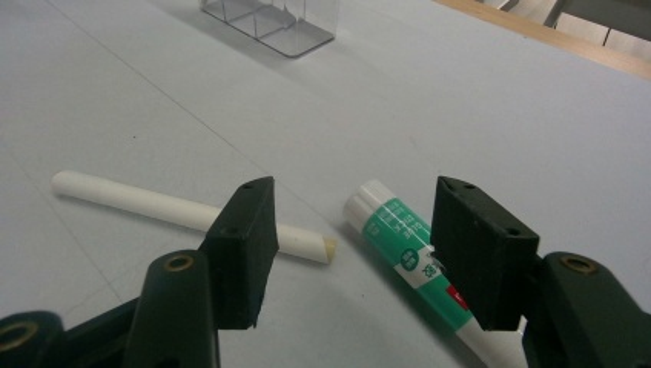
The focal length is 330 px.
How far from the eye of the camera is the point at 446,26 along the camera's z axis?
1.072 feet

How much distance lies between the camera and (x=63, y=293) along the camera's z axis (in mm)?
143

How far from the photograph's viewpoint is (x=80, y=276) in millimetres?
148

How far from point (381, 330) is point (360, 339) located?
1.0cm

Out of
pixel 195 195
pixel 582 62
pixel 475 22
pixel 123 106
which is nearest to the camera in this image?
pixel 195 195

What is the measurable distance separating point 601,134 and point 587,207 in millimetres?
80

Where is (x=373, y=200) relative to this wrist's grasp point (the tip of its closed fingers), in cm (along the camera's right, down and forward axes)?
(1.4, 0.1, 4.3)

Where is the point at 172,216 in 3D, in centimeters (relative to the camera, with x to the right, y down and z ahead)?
(-7.3, 1.6, 16.1)

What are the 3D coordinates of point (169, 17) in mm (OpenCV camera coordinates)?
(-143, -153, 305)

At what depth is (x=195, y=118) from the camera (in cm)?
21.9

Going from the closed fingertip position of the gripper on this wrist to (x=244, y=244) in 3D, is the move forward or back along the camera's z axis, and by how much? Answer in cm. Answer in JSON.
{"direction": "back", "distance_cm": 4.6}

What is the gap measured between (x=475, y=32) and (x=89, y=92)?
33.3 cm

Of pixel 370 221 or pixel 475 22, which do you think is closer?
pixel 370 221

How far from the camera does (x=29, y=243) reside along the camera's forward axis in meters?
0.156

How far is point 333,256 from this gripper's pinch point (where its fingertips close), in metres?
0.058

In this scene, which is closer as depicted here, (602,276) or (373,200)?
(602,276)

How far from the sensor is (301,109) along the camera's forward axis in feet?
0.761

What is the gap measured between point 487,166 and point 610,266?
7.9 centimetres

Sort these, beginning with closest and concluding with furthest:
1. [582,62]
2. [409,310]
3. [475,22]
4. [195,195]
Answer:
[409,310], [195,195], [582,62], [475,22]

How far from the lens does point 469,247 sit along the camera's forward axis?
83 mm

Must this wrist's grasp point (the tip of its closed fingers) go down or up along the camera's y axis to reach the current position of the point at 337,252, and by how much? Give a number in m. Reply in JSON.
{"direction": "down", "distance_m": 0.027}

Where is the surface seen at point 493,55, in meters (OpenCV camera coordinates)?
(0.151, -0.114, 0.297)

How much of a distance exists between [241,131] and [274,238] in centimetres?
13.6

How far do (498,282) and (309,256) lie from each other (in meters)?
0.094

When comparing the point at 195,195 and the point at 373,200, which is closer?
the point at 373,200

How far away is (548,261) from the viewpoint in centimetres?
6.7

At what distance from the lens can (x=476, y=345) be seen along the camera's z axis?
0.127 meters
